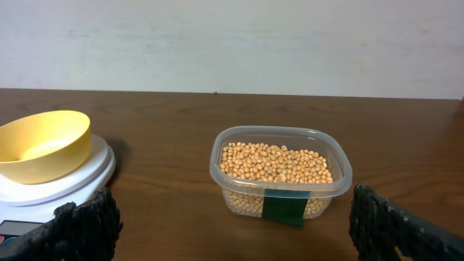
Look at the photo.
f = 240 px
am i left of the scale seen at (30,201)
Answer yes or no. No
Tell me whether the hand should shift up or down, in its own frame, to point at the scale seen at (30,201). Down
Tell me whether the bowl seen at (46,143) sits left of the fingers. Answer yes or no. Yes
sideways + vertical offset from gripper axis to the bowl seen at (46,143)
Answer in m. 0.267 m to the left and 0.088 m down
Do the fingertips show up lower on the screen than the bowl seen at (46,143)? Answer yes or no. Yes
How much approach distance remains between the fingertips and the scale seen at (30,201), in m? 0.141 m
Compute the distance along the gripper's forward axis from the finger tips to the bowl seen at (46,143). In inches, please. 8.8 in
